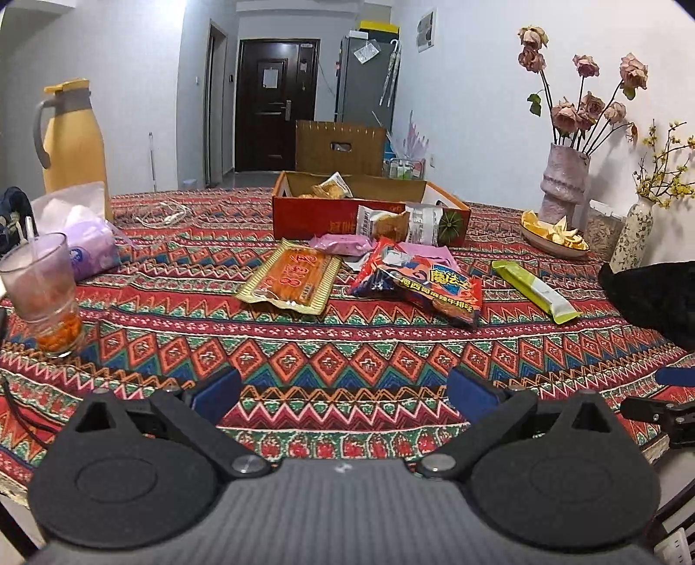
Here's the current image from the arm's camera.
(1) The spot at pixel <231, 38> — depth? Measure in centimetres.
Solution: Somewhere near 328.9 centimetres.
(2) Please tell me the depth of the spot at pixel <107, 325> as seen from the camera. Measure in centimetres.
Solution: Depth: 28.1 centimetres.
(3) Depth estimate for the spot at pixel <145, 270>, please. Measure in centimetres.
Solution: 38.4 centimetres or so.
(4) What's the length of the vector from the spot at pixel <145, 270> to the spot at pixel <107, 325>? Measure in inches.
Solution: Roughly 4.8 inches in a straight line.
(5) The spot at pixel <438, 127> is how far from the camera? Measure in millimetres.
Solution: About 1893 millimetres from the camera.
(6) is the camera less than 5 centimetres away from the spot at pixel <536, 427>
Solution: nope
